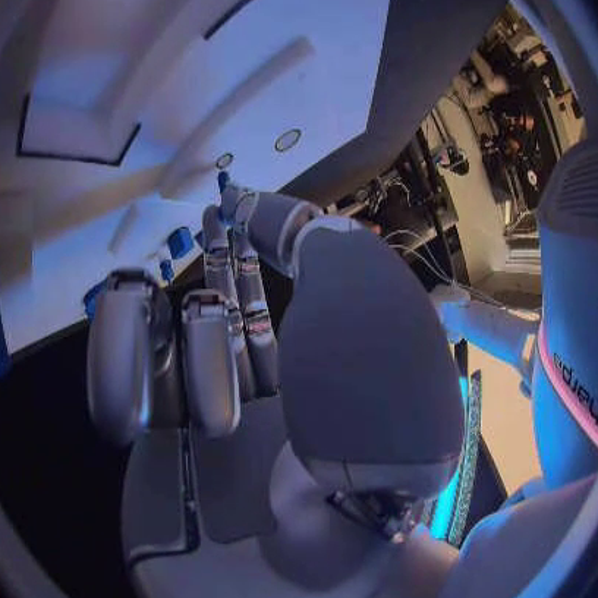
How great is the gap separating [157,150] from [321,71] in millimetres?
99

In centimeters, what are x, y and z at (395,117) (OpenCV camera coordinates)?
(13.1, -18.9, 20.1)

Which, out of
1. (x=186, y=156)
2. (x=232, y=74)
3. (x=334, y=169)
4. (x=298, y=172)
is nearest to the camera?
(x=232, y=74)

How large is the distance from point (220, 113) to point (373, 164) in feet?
1.386

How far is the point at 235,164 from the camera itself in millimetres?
123

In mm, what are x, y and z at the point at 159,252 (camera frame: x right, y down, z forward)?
(-141, -35, 166)

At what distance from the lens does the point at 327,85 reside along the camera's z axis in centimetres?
9.8

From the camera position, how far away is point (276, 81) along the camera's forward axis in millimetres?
75

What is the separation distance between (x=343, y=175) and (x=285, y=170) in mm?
212

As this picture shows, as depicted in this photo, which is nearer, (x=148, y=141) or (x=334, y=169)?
(x=148, y=141)

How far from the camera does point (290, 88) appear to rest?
0.086 metres

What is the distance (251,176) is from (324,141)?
0.083m

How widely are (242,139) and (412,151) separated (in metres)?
0.580

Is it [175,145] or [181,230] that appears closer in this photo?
[175,145]

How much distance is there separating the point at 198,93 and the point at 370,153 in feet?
1.073

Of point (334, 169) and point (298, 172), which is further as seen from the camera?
point (334, 169)

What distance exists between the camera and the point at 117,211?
0.086 m

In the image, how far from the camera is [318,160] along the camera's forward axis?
0.710ft

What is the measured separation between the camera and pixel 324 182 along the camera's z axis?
1.076ft

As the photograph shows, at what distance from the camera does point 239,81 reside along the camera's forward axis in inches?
2.60

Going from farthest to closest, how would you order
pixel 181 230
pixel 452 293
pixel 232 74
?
pixel 452 293, pixel 181 230, pixel 232 74

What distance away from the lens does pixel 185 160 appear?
90 millimetres

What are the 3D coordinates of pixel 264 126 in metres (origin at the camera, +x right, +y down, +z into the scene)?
(-0.021, -0.085, 0.102)
